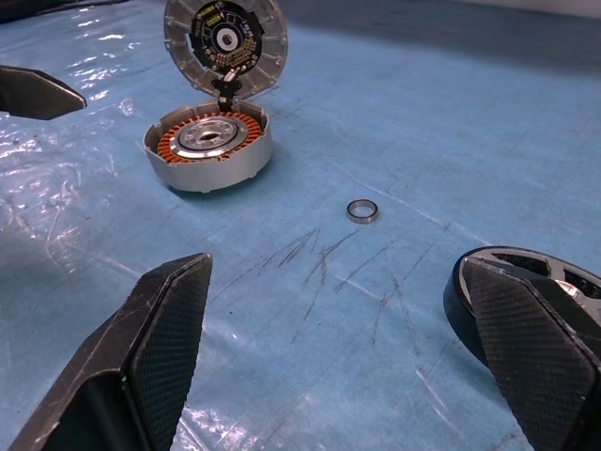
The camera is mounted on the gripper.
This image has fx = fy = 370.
Looking through the camera, the spot at column 543, row 294 is about 3.0 in away.
Looking through the camera, the housing at column 208, row 141 is about 10.2 in away.
Looking through the camera, the lid at column 226, row 42 is about 10.6 in away.
